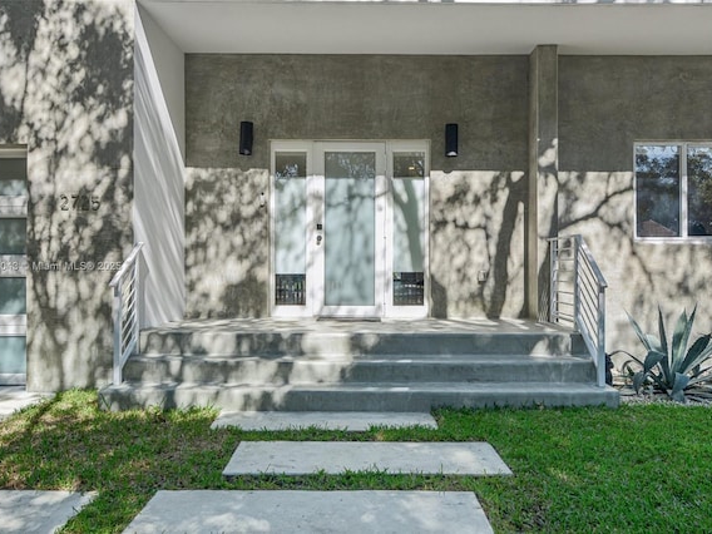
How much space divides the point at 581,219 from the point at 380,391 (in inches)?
132

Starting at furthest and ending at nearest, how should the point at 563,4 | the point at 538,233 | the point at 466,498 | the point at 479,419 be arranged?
the point at 538,233
the point at 563,4
the point at 479,419
the point at 466,498

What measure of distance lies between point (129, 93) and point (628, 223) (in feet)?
17.9

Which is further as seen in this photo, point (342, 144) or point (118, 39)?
point (342, 144)

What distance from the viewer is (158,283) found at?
18.2 ft

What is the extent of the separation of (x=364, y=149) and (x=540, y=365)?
323cm

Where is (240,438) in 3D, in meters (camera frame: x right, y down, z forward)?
(-0.81, 1.19, 3.73)

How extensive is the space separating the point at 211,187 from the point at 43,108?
1.81 m

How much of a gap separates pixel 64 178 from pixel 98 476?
123 inches

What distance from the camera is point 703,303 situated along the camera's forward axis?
6050mm

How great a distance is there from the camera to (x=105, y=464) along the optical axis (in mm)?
3286

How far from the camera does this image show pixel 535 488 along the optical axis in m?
2.91

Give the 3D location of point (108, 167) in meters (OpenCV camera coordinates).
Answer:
(-2.33, -0.94, 5.06)

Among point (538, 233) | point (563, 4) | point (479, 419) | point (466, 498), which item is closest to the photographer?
point (466, 498)

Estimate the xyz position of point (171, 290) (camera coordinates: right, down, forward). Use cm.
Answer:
(-202, 25, 585)

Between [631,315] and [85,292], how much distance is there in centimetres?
577

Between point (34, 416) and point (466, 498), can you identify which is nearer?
point (466, 498)

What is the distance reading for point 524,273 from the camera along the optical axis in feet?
20.4

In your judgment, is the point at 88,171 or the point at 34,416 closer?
the point at 34,416

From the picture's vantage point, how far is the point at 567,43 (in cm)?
577

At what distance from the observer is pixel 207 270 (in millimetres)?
6216

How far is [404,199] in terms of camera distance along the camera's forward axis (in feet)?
20.9

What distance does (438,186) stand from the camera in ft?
20.5
